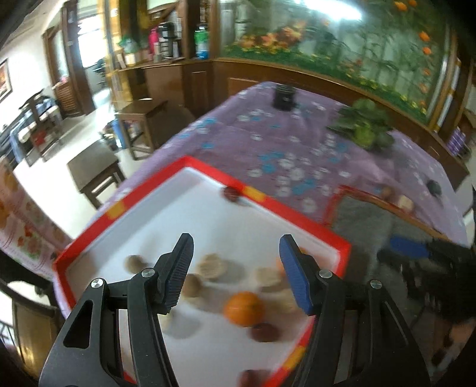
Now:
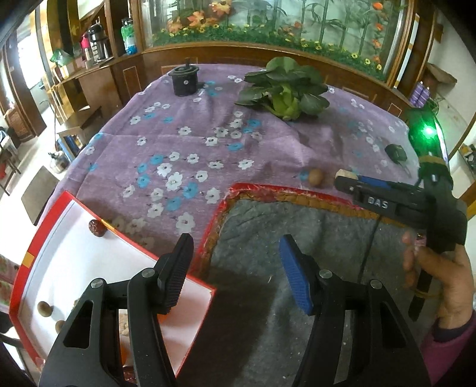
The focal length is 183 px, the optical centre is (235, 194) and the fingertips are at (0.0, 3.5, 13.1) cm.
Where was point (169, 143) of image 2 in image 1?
[283, 144]
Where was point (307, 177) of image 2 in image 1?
[380, 191]
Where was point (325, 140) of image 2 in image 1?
[390, 168]
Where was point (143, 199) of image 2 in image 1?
[270, 182]
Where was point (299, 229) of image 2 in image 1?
[379, 223]
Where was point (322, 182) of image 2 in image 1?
[389, 197]
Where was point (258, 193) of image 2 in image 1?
[356, 194]
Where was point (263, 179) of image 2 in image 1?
[356, 186]
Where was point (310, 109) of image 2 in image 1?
[383, 143]
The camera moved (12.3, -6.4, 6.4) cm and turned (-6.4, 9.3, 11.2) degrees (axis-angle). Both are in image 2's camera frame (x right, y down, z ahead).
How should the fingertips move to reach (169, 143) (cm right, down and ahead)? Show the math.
In image 1: (283, 144)
Lens distortion: too large to triangulate
Estimated depth ≈ 28.0 cm
Right of the camera ≈ -10.9 cm
Down from the camera ≈ -8.5 cm
From the fingertips = (right, down, depth) − fingertips = (-10.9, -8.5, 28.0) − (0.0, 3.5, 13.1) = (-10.9, -12.0, 14.9) cm
Between the fingers? no
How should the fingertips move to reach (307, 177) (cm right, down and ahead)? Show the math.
In image 1: (380, 191)
Lens distortion: too large to triangulate
Estimated depth ≈ 23.9 cm
Right of the camera ≈ 9.9 cm
Down from the camera ≈ -2.3 cm
From the fingertips = (right, down, depth) − fingertips = (9.9, -2.3, 23.9) − (0.0, 3.5, 13.1) = (9.9, -5.8, 10.8) cm
Between the fingers? no
